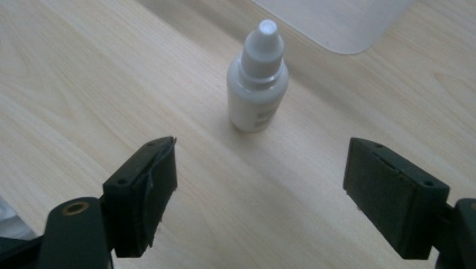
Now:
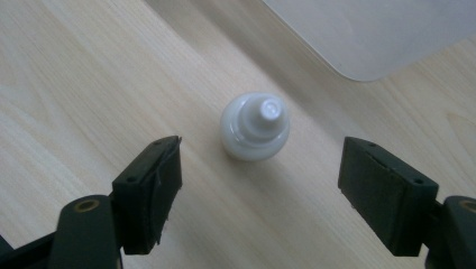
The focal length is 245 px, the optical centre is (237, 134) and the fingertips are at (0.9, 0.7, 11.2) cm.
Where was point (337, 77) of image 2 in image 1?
[328, 55]
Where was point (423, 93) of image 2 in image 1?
[407, 58]
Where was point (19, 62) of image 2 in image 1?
[46, 70]
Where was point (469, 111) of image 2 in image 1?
[454, 69]
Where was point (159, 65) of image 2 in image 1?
[168, 60]
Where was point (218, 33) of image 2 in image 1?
[218, 30]
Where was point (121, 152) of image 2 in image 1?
[138, 137]
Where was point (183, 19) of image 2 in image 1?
[186, 22]
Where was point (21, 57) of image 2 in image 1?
[48, 66]
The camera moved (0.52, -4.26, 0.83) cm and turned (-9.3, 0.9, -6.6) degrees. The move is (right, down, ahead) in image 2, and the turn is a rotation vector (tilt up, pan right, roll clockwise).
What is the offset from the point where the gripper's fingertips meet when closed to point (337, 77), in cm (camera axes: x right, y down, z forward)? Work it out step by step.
Same point in image 1: (328, 55)
Lens distortion: small
Corrected for the turn = (328, 55) rotated by (9.3, -0.9, 6.6) degrees = (341, 21)
Disparity in y = 21 - 77 = -56 px
Pixels from centre = 21 - 134 = -113 px
Depth = (focal length * move down - pixels from centre * move ahead) / disparity = (245 * (-4.26) - (-113) * 0.83) / (-56) = (-1043.7 - (-93.79)) / (-56) = -949.91 / (-56) = 17.0 cm
Right of the camera = (x - centre x) * depth / focal length = (337 - 237) * 17.0 / 245 = 6.9 cm
Down from the camera = (y - centre y) * depth / focal length = (77 - 134) * 17.0 / 245 = -4.0 cm
Offset = (right, down, depth) - fingertips = (6.9, -4.0, 17.0) - (0.9, 0.7, 11.2) = (6.0, -4.7, 5.8) cm
Between the fingers? no
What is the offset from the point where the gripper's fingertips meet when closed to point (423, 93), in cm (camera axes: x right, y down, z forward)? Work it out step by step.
Same point in image 1: (407, 58)
Lens distortion: small
Corrected for the turn = (407, 58) rotated by (9.3, -0.9, 6.6) degrees = (422, 34)
Disparity in y = 34 - 93 = -59 px
Pixels from centre = 34 - 134 = -100 px
Depth = (focal length * move down - pixels from centre * move ahead) / disparity = (245 * (-4.26) - (-100) * 0.83) / (-59) = (-1043.7 - (-83)) / (-59) = -960.7 / (-59) = 16.3 cm
Right of the camera: about 12.6 cm
Down from the camera: about -2.7 cm
Offset = (right, down, depth) - fingertips = (12.6, -2.7, 16.3) - (0.9, 0.7, 11.2) = (11.7, -3.4, 5.1) cm
Between the fingers? no
